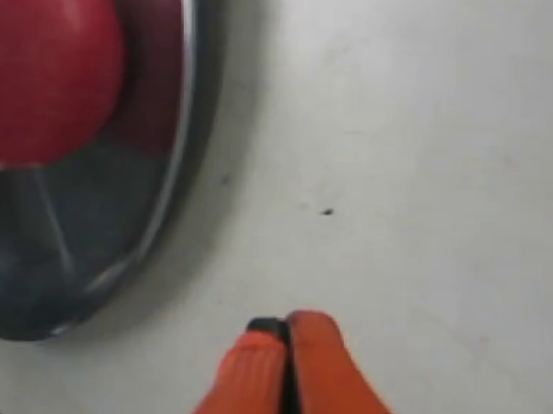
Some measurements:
camera range to the plate at (x=100, y=242)	256 mm.
nearer to lens (the point at (x=444, y=84) / the point at (x=228, y=58))	The point at (x=444, y=84).
measured depth of the point at (x=357, y=395)	90 mm.
distance camera to the point at (x=315, y=41)	187 mm.
